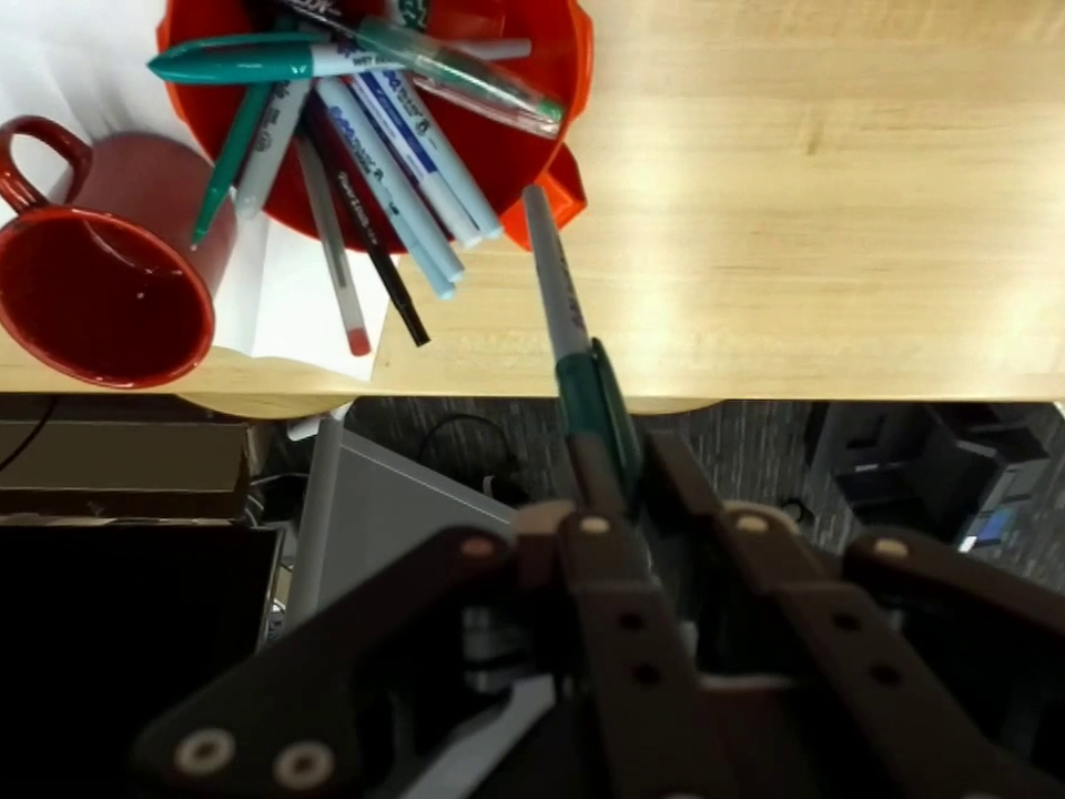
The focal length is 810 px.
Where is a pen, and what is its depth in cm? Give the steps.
Location: (315, 173)
Endpoints: (305, 137), (360, 356)
Apparent size = √((360 − 305)² + (356 − 137)²) = 226 px
True size ≈ 8.5 cm
Depth = focal length × true size ÷ apparent size = 810 × 8.5 ÷ 226 = 30.5 cm
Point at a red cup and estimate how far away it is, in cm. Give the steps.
Location: (98, 279)
Endpoints: (80, 378), (119, 134)
Apparent size = √((119 − 80)² + (378 − 134)²) = 247 px
True size ≈ 11.0 cm
Depth = focal length × true size ÷ apparent size = 810 × 11.0 ÷ 247 = 36.1 cm
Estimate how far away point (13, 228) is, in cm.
31.2
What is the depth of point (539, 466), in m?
1.872
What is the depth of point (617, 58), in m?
0.348
